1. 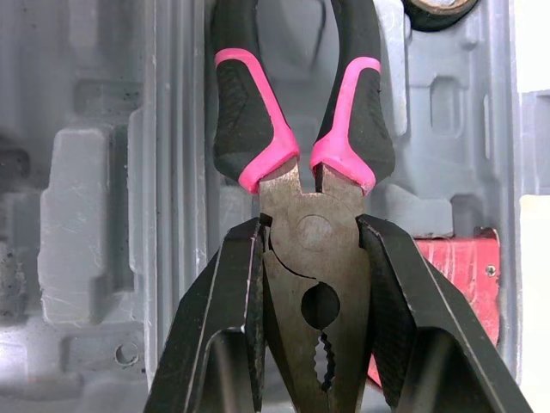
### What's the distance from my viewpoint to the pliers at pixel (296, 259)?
~7.9 cm.

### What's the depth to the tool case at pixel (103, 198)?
~10.5 cm.

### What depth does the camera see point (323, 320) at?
~7.7 cm.

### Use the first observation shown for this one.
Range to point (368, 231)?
~8.0 cm.

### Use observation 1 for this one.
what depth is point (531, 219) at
~12.3 cm.

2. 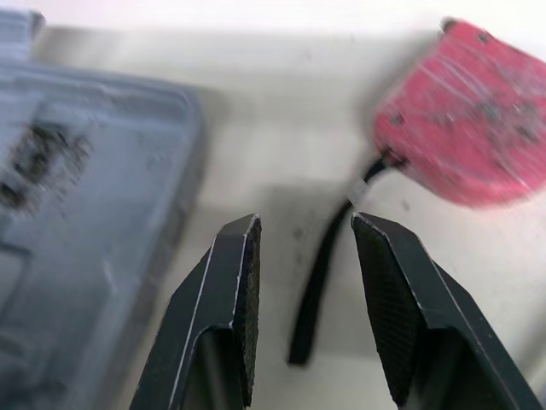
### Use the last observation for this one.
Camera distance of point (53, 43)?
~16.1 cm.

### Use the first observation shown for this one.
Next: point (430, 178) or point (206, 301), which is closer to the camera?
Point (206, 301).

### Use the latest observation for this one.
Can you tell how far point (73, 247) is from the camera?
~11.5 cm.

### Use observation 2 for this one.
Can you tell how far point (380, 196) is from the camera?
~11.6 cm.

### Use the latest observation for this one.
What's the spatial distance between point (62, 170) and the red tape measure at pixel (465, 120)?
~14.3 cm.

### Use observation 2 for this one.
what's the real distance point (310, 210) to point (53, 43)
~15.1 cm.

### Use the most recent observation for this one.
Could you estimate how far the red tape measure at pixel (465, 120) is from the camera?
~10.7 cm.

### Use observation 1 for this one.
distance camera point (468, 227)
~12.9 cm.

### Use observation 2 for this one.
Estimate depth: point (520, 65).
~11.1 cm.

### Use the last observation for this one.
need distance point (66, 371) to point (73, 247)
~3.9 cm.

